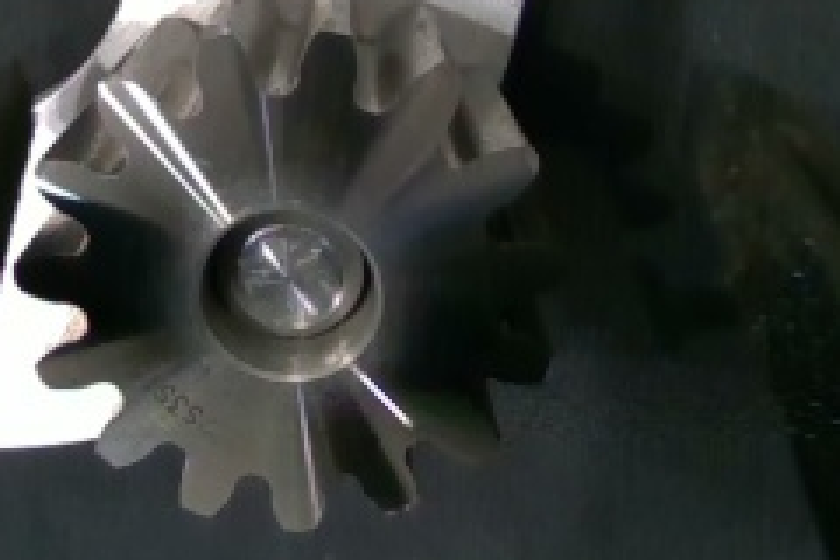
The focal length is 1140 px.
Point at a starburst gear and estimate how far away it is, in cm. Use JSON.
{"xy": [285, 173], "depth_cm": 10.4}
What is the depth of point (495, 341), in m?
0.11
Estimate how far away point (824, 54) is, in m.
0.14
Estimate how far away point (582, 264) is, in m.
0.14
